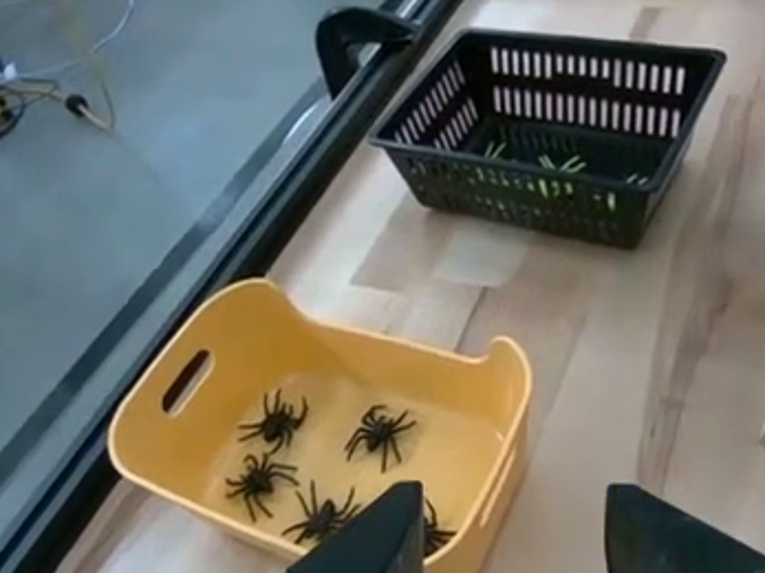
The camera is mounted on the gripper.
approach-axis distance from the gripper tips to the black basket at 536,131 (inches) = 14.1
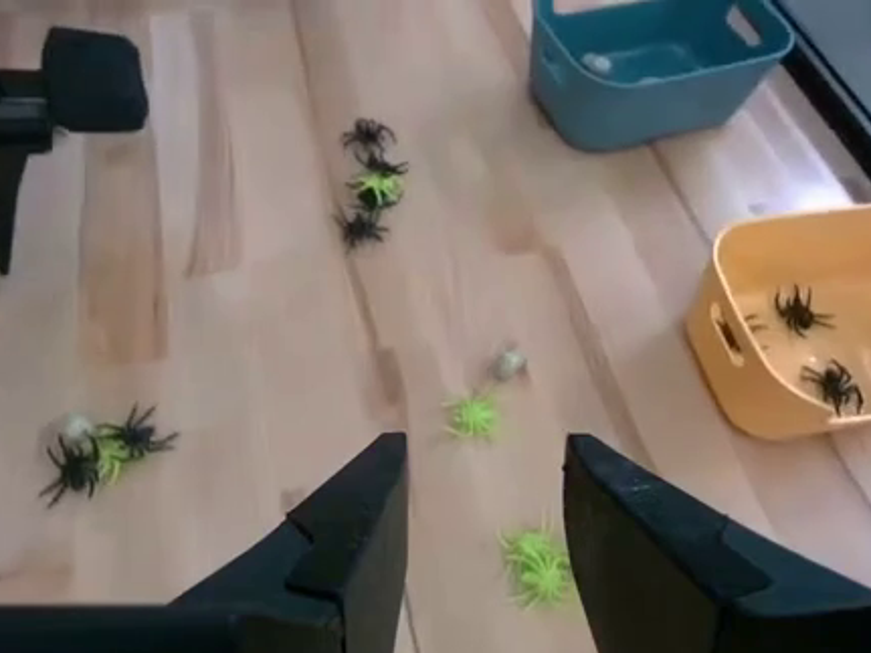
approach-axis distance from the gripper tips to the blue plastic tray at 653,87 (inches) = 12.1
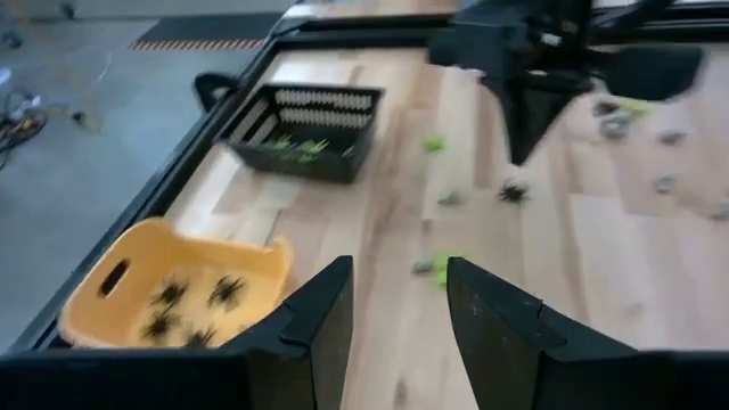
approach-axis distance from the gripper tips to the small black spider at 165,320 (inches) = 6.2
